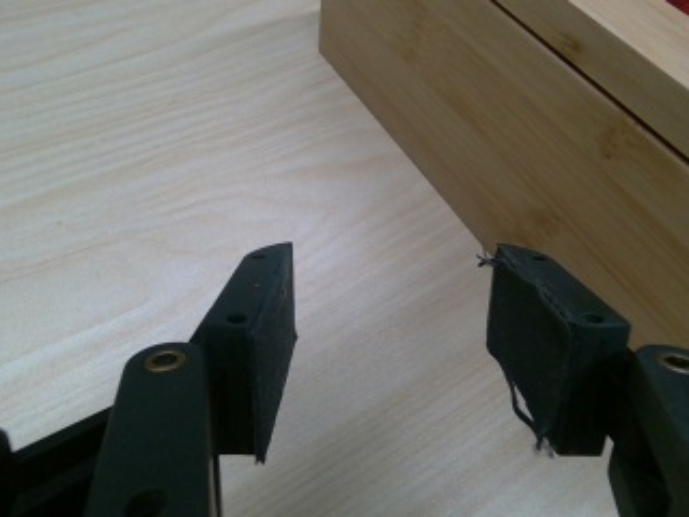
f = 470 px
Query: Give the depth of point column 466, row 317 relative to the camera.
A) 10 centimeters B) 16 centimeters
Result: B) 16 centimeters
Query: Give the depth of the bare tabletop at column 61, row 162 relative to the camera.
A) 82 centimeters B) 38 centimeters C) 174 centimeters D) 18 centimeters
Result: D) 18 centimeters
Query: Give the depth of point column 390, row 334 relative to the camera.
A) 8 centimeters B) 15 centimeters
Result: B) 15 centimeters
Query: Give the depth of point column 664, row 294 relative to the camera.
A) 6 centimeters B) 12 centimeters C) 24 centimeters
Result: B) 12 centimeters
